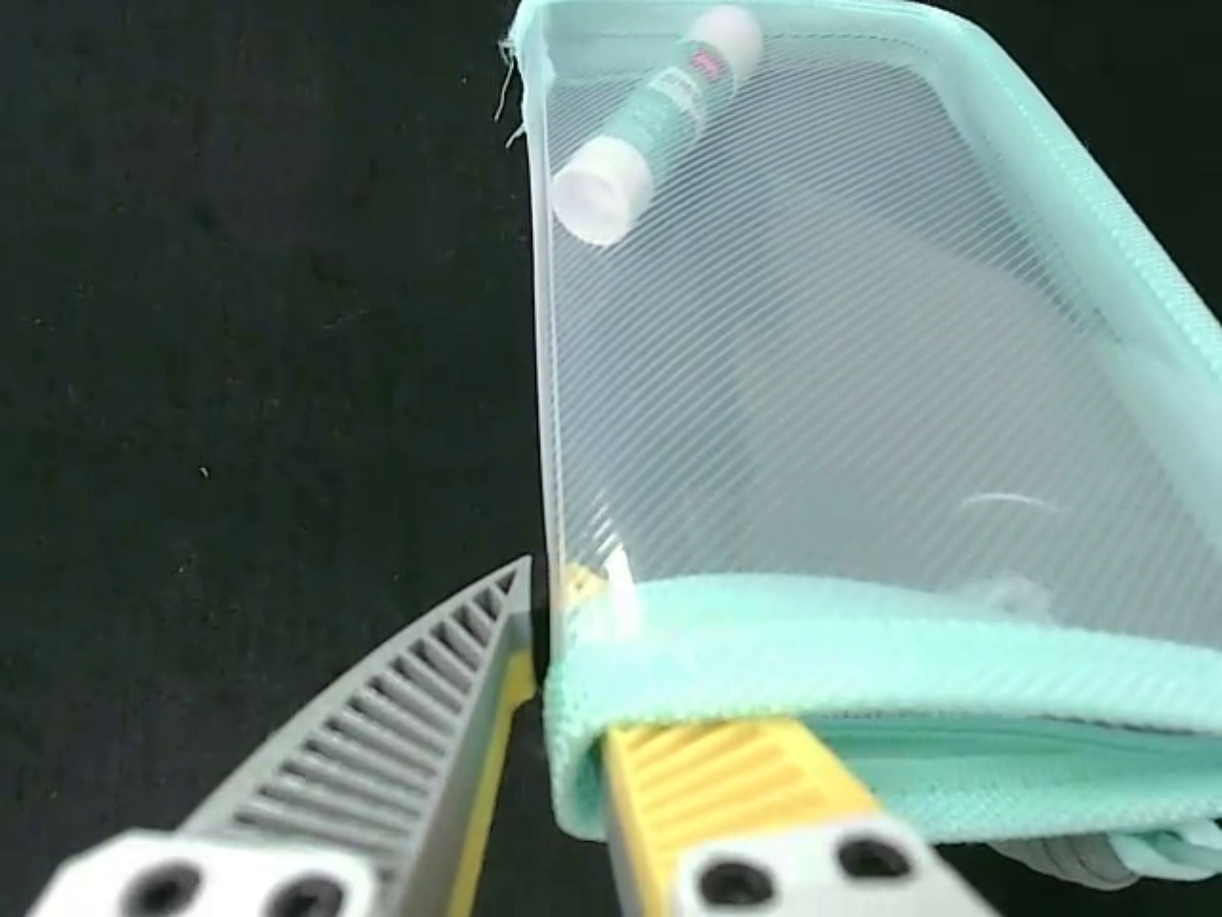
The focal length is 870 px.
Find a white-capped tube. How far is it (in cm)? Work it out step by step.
Pixel: (650, 119)
Edges: (631, 95), (690, 149)
Apparent size = √((690 - 631)² + (149 - 95)²) = 80 px
True size ≈ 1.8 cm
Distance from the camera = focal length · true size / apparent size = 870 · 1.8 / 80 = 19.6 cm
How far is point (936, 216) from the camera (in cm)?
20.4
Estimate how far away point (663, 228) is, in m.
0.19
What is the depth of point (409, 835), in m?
0.07
